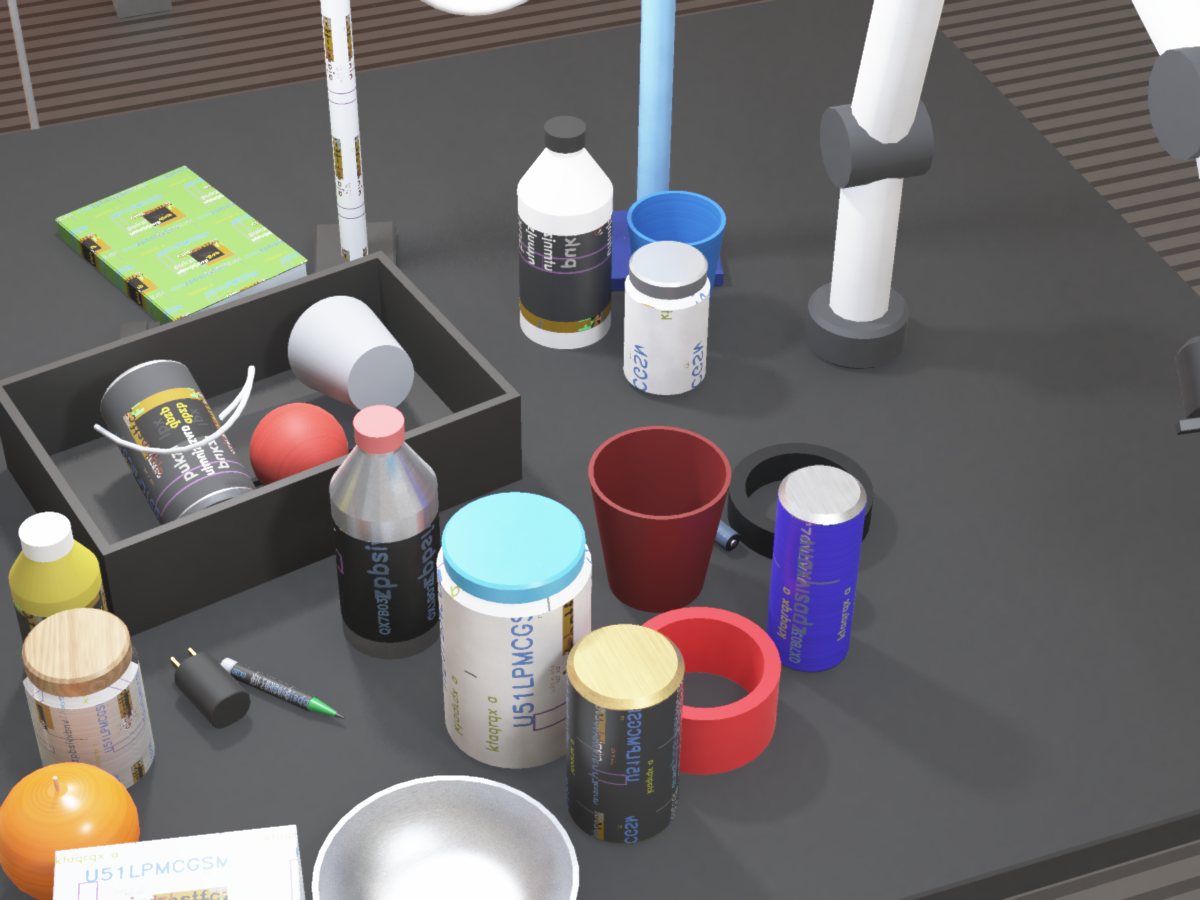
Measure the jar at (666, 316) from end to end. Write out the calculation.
Real size ≈ 11.2 cm
Edge pixels: (665, 395), (668, 241)
Apparent size = √((668 - 665)² + (395 - 241)²) = 154 px
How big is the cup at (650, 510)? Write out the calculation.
Real size ≈ 11.8 cm
Edge pixels: (627, 604), (671, 427)
Apparent size = √((671 - 627)² + (604 - 427)²) = 182 px
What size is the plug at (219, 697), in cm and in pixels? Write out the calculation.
Real size ≈ 5.0 cm
Edge pixels: (185, 660), (239, 719)
Apparent size = √((239 - 185)² + (719 - 660)²) = 80 px
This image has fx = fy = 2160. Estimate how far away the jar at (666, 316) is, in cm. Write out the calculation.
Distance from the camera = focal length · real size / apparent size = 2160 · 11.2 / 154 = 157.1 cm
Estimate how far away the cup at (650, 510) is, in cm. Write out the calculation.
Distance from the camera = focal length · real size / apparent size = 2160 · 11.8 / 182 = 140.0 cm
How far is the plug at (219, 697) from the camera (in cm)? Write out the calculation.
Distance from the camera = focal length · real size / apparent size = 2160 · 5.0 / 80 = 135.0 cm
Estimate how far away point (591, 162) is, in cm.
155.4
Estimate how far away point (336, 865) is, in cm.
121.5
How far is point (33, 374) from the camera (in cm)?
147.3
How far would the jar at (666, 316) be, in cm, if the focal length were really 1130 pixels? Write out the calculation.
Distance from the camera = focal length · real size / apparent size = 1130 · 11.2 / 154 = 82.2 cm
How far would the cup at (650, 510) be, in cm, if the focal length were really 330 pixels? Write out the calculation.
Distance from the camera = focal length · real size / apparent size = 330 · 11.8 / 182 = 21.4 cm
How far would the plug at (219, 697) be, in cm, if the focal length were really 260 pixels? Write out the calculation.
Distance from the camera = focal length · real size / apparent size = 260 · 5.0 / 80 = 16.2 cm
